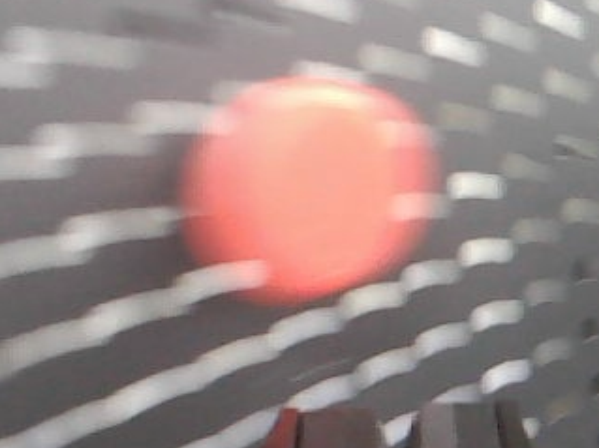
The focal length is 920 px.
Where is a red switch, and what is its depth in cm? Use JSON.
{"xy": [310, 175], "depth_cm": 16.2}
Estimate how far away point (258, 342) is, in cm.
18.3
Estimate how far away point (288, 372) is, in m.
0.19
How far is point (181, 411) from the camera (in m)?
0.17
